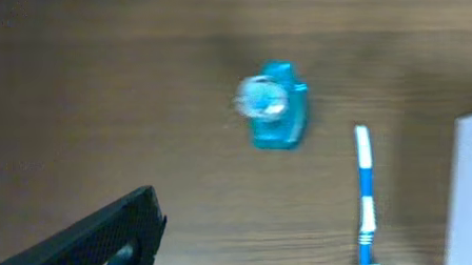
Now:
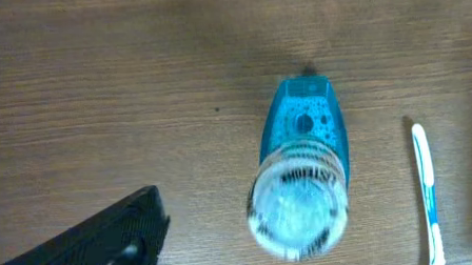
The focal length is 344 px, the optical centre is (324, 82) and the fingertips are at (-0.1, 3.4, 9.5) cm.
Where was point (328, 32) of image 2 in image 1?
[308, 63]
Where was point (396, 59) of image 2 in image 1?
[352, 83]
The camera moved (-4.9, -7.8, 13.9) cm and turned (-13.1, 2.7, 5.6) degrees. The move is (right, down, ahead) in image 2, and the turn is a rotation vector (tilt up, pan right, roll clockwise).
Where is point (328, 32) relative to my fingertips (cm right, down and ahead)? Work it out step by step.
In image 1: (308, 63)
Lens distortion: small
Corrected for the turn = (308, 63) rotated by (13.1, -2.7, -5.6) degrees = (285, -16)
Shift in y = -16 − 32 = -48 px
Pixels from centre = -16 − 82 = -98 px
Depth = (focal length × move down − pixels from centre × move ahead) / shift = (344 × (-7.8) − (-98) × 13.9) / (-48) = (-2683.2 − (-1362.2)) / (-48) = -1321 / (-48) = 27.5 cm
Right of the camera = (x − centre x) × depth / focal length = (328 − 324) × 27.5 / 344 = 0.3 cm
Down from the camera = (y − centre y) × depth / focal length = (32 − 82) × 27.5 / 344 = -4.0 cm
Offset = (right, down, depth) − fingertips = (0.3, -4.0, 27.5) − (-0.1, 3.4, 9.5) = (0.4, -7.4, 18.0) cm
Would the fingertips close on that exact spot? no
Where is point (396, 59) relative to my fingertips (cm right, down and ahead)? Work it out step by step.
In image 1: (352, 83)
Lens distortion: small
Corrected for the turn = (352, 83) rotated by (13.1, -2.7, -5.6) degrees = (332, 1)
Shift in x = 332 − 396 = -64 px
Pixels from centre = 332 − 324 = 8 px
Depth = (focal length × move right − pixels from centre × move ahead) / shift = (344 × (-4.9) − 8 × 13.9) / (-64) = (-1685.6 − 111.2) / (-64) = -1796.8 / (-64) = 28.1 cm
Right of the camera = (x − centre x) × depth / focal length = (396 − 324) × 28.1 / 344 = 5.9 cm
Down from the camera = (y − centre y) × depth / focal length = (59 − 82) × 28.1 / 344 = -1.9 cm
Offset = (right, down, depth) − fingertips = (5.9, -1.9, 28.1) − (-0.1, 3.4, 9.5) = (6.0, -5.3, 18.6) cm
Would the fingertips close on that exact spot? no
